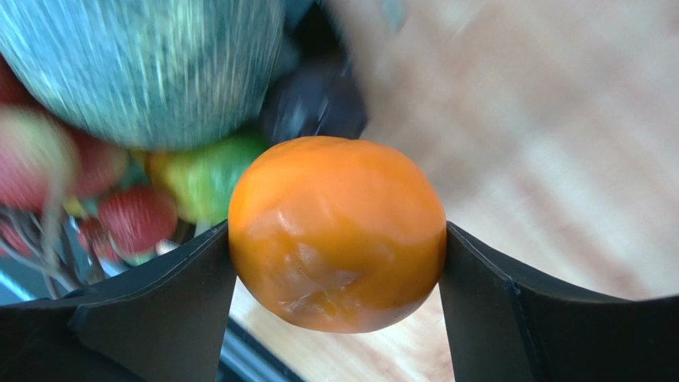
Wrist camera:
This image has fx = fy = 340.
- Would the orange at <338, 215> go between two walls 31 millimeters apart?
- No
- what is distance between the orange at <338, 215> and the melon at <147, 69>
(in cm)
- 9.6 centimeters
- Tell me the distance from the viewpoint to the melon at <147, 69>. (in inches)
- 5.2 inches
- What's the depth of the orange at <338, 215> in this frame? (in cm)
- 10.8 centimeters
